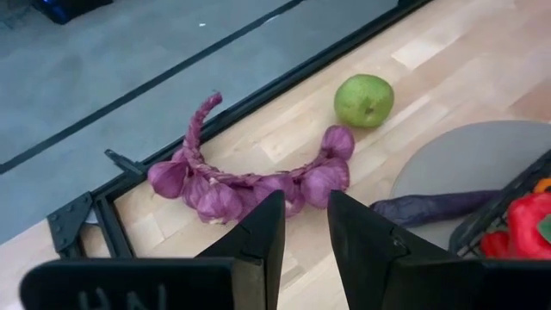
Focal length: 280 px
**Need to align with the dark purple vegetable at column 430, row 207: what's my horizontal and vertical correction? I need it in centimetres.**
right: 16.7, then down: 10.8

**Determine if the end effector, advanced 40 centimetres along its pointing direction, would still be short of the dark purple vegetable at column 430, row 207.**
no

